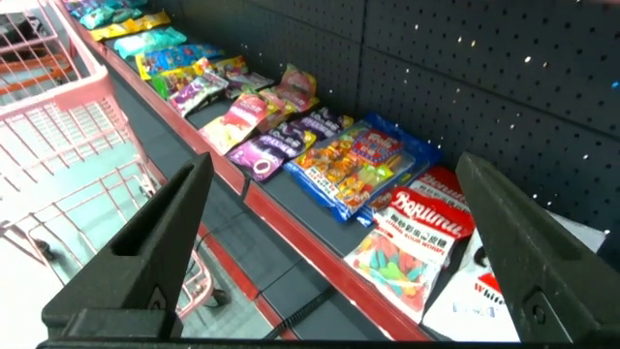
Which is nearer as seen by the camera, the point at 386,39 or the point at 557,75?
the point at 557,75

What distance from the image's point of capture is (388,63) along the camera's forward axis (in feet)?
1.927

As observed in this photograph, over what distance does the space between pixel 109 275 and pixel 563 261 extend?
10.6 centimetres

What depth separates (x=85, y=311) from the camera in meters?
0.063

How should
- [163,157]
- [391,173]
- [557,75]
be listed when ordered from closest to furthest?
[557,75] → [391,173] → [163,157]

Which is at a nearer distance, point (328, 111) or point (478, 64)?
point (478, 64)

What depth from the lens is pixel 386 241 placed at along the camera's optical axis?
0.454 metres

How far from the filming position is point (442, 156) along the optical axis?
599mm

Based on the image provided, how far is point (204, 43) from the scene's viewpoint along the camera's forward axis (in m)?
1.034

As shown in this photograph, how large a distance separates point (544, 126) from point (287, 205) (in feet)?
1.300

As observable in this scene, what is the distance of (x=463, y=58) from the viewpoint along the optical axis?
1.586 feet

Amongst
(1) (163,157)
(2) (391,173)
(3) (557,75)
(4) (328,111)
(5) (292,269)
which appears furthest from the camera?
(1) (163,157)

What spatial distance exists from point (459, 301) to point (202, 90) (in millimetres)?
683

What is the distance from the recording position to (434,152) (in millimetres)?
592

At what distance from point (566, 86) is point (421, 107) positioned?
21.5cm

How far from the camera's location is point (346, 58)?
66.0 centimetres

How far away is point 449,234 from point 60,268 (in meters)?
1.182

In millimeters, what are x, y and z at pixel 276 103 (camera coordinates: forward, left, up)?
(733, 76, 163)

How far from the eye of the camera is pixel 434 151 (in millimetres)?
592

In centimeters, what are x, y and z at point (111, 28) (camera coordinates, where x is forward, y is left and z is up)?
(112.7, 70.4, 51.9)

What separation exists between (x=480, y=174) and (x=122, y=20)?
4.690ft

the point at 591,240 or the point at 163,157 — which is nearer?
the point at 591,240

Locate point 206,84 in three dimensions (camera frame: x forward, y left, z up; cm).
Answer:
(78.3, 25.3, 22.0)
